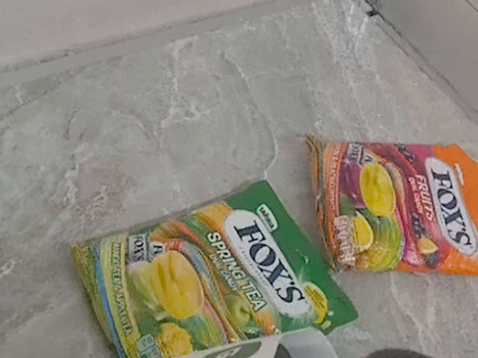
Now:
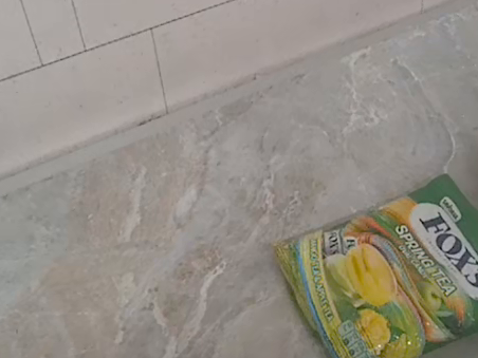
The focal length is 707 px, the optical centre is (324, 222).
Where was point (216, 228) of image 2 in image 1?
[4, 222]
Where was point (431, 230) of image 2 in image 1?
[246, 239]
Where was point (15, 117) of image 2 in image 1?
out of view
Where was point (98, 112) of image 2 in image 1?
out of view
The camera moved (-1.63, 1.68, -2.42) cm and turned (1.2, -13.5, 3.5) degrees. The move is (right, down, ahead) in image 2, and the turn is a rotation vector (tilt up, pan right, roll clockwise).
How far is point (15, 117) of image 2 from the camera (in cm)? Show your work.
In image 1: out of view, so can't triangulate
Depth ≈ 60.5 cm
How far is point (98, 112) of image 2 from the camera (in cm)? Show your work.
In image 1: out of view, so can't triangulate
Depth ≈ 64.7 cm
